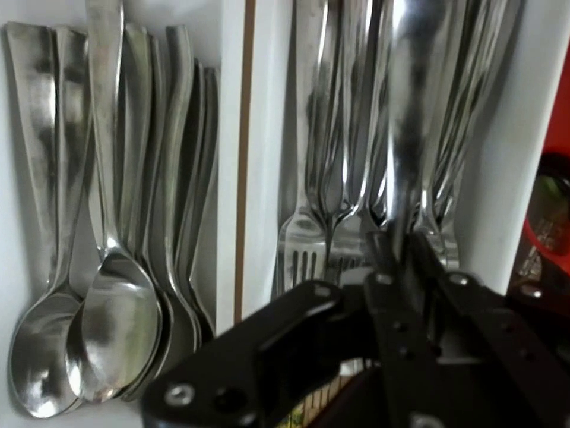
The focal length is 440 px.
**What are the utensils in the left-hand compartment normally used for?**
Scooping and eating food

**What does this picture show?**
A black robotic gripper reaches over metal cutlery sorted into white compartments.

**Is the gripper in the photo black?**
Yes, the gripper is black.

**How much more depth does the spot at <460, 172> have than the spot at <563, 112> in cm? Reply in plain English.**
The spot at <460, 172> is farther from the camera than the spot at <563, 112> by 3.5 cm.

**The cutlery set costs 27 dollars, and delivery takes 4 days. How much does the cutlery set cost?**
27 dollars

